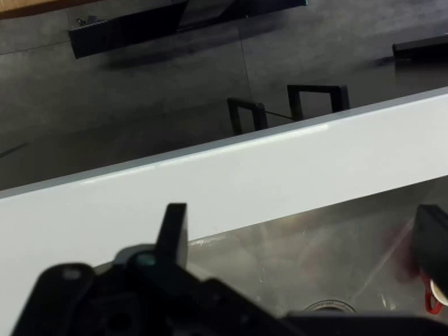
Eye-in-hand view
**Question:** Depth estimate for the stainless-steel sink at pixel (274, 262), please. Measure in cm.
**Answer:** Somewhere near 62.8 centimetres.

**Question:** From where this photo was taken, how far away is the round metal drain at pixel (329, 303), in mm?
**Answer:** Close to 657 millimetres.

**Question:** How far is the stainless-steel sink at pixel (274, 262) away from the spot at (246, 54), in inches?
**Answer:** That's roughly 29.5 inches.

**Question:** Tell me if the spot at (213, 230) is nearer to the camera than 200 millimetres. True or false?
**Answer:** False

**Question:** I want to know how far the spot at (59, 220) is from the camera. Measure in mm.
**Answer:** About 391 millimetres from the camera.

